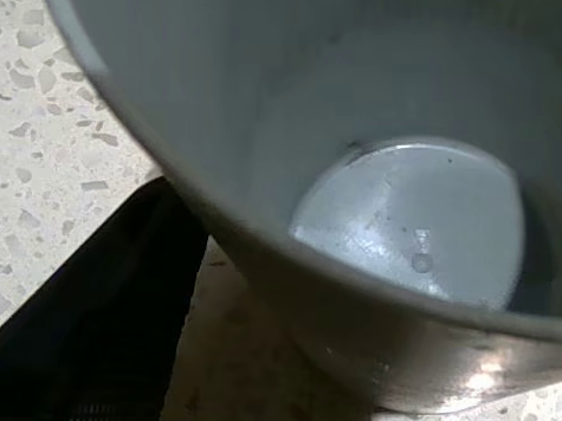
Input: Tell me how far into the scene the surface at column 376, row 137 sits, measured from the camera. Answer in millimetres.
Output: 159 mm
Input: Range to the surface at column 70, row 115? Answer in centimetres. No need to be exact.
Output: 18 cm
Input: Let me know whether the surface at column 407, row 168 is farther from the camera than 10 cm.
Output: yes
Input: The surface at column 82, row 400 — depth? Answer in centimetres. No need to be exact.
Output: 9 cm
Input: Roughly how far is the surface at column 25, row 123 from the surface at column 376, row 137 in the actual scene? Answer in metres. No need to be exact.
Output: 0.08 m
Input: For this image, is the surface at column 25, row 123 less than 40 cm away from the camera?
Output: yes
